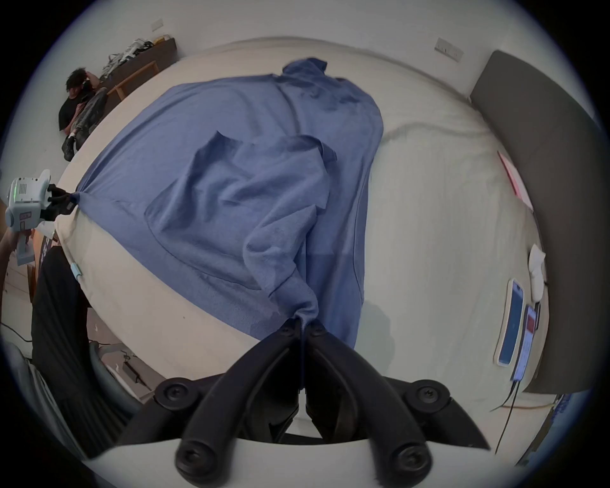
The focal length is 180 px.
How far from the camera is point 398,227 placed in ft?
0.645

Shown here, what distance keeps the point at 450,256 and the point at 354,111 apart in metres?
0.287

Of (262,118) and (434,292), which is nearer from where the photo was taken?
(434,292)

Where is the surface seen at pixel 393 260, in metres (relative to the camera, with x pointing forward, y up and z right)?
(0.184, -0.018, 0.098)

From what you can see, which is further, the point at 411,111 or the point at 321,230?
the point at 411,111

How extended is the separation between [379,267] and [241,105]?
0.361m

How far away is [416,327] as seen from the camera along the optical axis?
16.1 cm

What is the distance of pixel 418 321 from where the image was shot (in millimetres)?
163

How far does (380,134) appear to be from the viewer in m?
0.247

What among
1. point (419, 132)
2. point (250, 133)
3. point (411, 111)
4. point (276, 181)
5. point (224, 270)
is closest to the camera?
point (224, 270)

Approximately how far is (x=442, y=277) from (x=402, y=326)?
0.265 feet

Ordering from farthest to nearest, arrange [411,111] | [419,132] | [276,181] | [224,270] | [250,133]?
1. [411,111]
2. [419,132]
3. [250,133]
4. [276,181]
5. [224,270]

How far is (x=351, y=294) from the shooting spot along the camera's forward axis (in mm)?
166

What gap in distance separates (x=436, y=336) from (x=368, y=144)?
273 mm

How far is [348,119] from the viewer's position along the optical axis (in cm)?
25.3

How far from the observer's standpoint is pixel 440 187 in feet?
0.741

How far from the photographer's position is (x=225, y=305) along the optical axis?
5.93 inches

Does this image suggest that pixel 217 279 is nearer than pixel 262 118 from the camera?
Yes

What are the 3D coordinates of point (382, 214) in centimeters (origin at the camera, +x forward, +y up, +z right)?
(20.1, 3.6, 9.2)

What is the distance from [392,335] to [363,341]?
0.033 metres

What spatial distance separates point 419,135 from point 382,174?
0.179 metres

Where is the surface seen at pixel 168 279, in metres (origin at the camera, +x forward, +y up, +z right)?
(0.159, -0.039, -0.150)

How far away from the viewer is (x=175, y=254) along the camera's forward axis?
0.533ft
